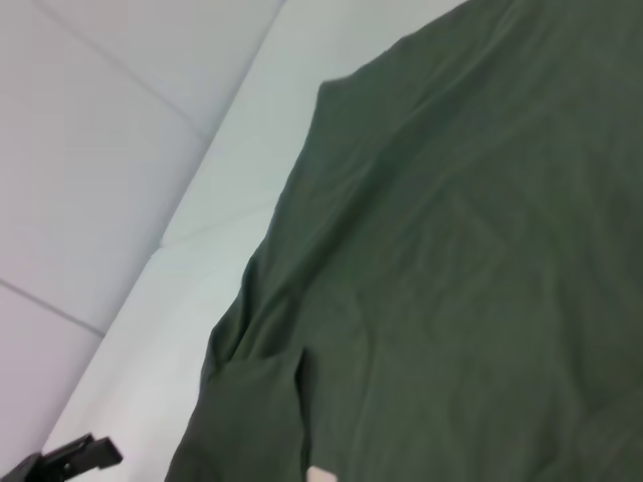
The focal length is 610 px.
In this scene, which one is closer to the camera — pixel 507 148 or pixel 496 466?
pixel 496 466

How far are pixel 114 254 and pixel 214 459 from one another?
1.829 ft

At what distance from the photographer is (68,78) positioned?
3.072 ft

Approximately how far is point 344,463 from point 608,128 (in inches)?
10.23

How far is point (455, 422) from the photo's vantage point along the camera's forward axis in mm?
333

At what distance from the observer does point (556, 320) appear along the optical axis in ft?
1.049

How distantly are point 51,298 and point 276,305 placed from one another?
48.9 centimetres

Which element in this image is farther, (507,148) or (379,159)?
(379,159)

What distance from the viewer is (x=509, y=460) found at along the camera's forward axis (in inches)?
11.62

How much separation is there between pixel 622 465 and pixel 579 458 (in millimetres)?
20

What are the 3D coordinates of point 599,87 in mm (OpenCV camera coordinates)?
(176, -102, 396)

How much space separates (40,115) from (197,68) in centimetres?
29.0

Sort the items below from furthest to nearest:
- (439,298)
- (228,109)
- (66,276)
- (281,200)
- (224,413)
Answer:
(228,109) > (66,276) > (281,200) > (224,413) > (439,298)

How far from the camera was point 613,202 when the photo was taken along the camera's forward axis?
1.099 feet

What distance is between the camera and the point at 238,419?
0.474 metres

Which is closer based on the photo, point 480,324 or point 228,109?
point 480,324

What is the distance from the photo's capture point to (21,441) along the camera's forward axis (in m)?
0.830

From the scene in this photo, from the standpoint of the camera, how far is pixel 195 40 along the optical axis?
3.566 ft

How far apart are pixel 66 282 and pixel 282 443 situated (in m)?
0.587

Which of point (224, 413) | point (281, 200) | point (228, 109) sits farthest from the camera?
point (228, 109)

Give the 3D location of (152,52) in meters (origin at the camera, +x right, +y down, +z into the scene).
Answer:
(-0.293, -0.324, 1.030)

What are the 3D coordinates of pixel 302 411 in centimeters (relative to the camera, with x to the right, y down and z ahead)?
(-1.7, 11.9, 43.8)

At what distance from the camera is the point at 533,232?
0.366m
